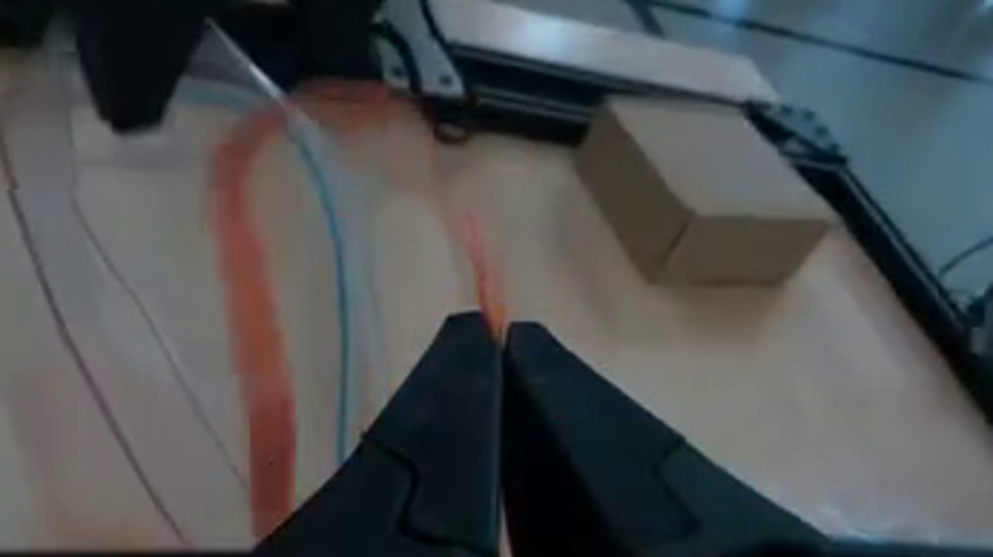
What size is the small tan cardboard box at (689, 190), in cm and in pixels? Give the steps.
Physical span ≈ 14.2 cm
Edge pixels: (606, 104), (777, 283)
Span in the image = √((777 - 606)² + (283 - 104)²) = 248 px
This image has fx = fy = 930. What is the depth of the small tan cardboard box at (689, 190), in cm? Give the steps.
Depth = focal length · physical span / span in the image = 930 · 14.2 / 248 = 53.2 cm
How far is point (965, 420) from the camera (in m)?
0.500
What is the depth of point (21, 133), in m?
0.454
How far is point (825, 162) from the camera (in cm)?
65.1
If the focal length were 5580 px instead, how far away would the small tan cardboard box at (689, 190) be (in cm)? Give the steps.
Depth = focal length · physical span / span in the image = 5580 · 14.2 / 248 = 319.5 cm
